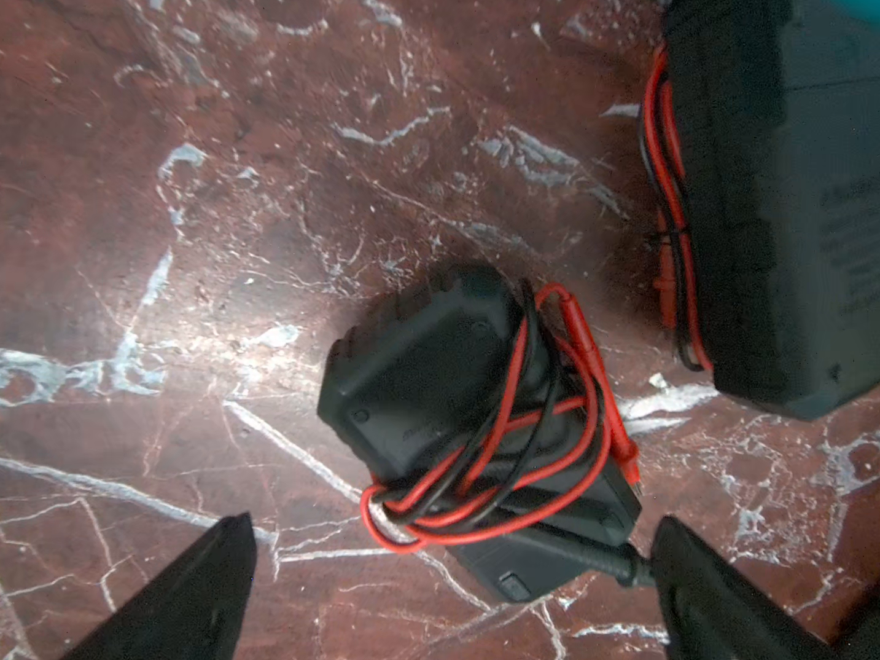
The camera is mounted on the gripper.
1. If the gripper were to line up with the longer dark meter @ (x=792, y=193), would it shift left or right?
[A] left
[B] right
B
2. the multimeter @ (x=442, y=397) relative to the jaws, all three axes please
[inches]
left by 0.1 in; up by 0.4 in; forward by 1.3 in
3. The longer dark meter @ (x=792, y=193) — how far ahead of the fingertips along the approach axis?
[A] 2.6 in
[B] 1.1 in
[C] 1.7 in
C
4. Quick one: in the hand's frame, is the longer dark meter @ (x=792, y=193) up or down from the tool line, and how far?
[A] down by 2.5 in
[B] up by 2.5 in
B
